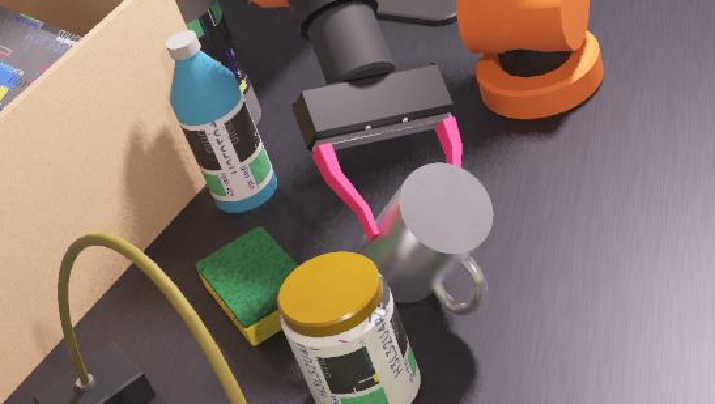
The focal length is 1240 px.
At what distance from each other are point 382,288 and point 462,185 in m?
0.105

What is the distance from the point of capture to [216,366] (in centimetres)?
64.3

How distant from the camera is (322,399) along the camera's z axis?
3.162 feet

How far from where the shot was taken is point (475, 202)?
3.160ft

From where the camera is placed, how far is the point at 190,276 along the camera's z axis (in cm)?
118.6

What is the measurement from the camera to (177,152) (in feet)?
4.117

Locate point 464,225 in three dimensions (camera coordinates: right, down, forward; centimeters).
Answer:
(8.2, 1.8, 95.2)

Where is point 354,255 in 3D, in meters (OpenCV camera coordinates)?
(-0.002, 0.041, 0.952)

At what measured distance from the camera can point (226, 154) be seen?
1.199 metres

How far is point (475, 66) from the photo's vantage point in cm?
132.5

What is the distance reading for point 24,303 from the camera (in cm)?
112.2

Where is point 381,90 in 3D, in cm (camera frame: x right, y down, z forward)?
(1.9, -9.2, 102.9)

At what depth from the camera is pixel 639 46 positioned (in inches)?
49.93
